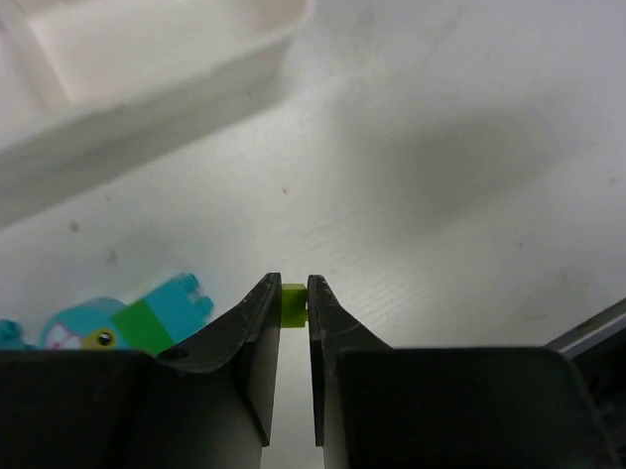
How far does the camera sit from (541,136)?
0.284 meters

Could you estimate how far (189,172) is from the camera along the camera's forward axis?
0.240 meters

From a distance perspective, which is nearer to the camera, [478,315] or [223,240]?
[223,240]

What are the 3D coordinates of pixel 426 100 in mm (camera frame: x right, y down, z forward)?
(78, -93, 269)

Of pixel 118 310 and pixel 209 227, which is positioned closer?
pixel 118 310

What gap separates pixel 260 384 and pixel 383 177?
0.651 feet

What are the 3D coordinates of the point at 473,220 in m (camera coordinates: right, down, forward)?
(0.114, -0.010, 0.273)

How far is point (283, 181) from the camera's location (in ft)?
0.820

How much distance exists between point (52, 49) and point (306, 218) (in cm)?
17.6

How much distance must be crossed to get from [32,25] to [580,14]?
0.370 meters

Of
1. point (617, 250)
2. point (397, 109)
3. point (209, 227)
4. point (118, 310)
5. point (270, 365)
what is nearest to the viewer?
point (270, 365)

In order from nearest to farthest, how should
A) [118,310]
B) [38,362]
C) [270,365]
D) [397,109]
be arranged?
[38,362] < [270,365] < [118,310] < [397,109]

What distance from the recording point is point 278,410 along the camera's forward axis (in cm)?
24.8

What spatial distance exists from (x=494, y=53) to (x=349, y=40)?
4.27 inches

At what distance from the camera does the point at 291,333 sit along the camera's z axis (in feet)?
0.819

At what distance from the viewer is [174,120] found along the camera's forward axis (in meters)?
0.220

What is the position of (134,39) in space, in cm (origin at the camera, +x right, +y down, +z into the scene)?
(-10.7, -11.7, 23.3)

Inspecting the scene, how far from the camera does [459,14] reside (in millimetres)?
274

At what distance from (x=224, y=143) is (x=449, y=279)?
17.7cm

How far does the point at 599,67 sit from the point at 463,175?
14.4cm

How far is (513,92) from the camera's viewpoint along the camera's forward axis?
0.922ft

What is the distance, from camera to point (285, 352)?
0.249 m
